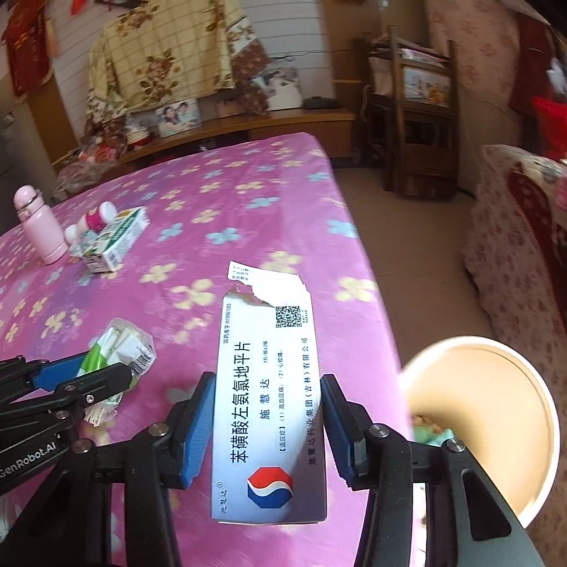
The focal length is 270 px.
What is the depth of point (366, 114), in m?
1.21
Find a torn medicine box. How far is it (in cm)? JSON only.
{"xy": [269, 471], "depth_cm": 8.8}
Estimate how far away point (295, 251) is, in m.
0.28
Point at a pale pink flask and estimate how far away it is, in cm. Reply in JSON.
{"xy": [41, 227], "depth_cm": 35.2}
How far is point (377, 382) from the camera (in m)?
0.18
